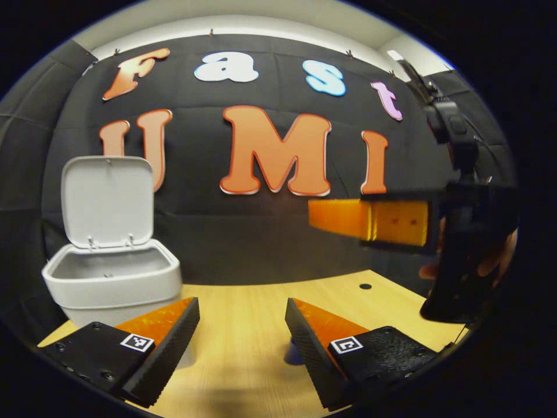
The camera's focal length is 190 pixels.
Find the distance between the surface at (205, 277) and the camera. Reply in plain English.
From where the picture was taken, the surface at (205, 277) is about 0.629 m away.
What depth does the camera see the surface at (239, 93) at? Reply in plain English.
The distance from the camera to the surface at (239, 93) is 0.568 m.
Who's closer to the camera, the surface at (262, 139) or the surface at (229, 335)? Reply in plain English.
In the comparison between the surface at (262, 139) and the surface at (229, 335), the closer to the camera is the surface at (229, 335).
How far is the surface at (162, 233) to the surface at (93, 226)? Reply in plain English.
The distance of the surface at (162, 233) from the surface at (93, 226) is about 0.317 m.
